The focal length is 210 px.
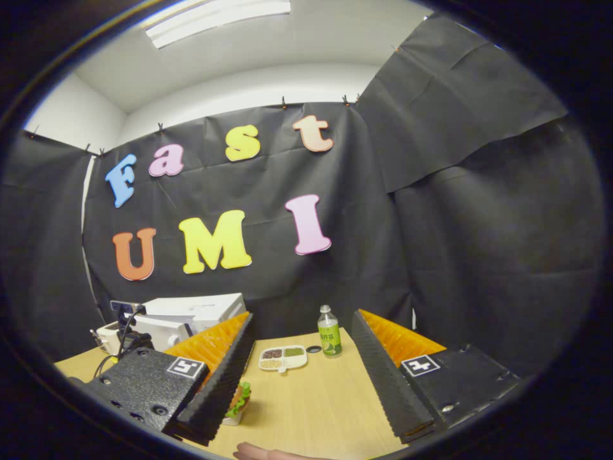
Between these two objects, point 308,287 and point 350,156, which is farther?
point 350,156

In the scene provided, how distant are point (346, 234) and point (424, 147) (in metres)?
0.55

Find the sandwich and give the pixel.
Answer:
(236, 403)

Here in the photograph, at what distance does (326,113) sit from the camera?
3.410ft

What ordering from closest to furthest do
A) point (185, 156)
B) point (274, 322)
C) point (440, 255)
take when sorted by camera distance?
1. point (440, 255)
2. point (274, 322)
3. point (185, 156)

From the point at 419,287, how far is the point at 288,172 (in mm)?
857

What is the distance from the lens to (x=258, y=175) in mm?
958

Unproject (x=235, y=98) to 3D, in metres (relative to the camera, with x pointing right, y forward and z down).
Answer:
(-0.528, 1.200, -1.162)

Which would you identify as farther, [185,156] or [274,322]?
[185,156]

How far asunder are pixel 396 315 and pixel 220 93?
2123 millimetres

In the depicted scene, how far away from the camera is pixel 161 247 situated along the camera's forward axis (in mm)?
843

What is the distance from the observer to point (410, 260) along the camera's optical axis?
0.84 meters

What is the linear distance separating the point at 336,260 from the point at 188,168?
921 millimetres

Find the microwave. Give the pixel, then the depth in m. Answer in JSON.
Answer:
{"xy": [191, 314], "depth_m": 0.469}

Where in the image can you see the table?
[320,409]

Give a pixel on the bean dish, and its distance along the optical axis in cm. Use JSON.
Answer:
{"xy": [282, 358], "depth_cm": 54.3}

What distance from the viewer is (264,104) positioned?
1101 mm

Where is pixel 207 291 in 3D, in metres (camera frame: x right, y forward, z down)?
(-0.461, 0.838, 0.326)

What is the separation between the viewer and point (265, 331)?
800mm

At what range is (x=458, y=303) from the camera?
1.758 ft

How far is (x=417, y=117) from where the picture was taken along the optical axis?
62.1cm
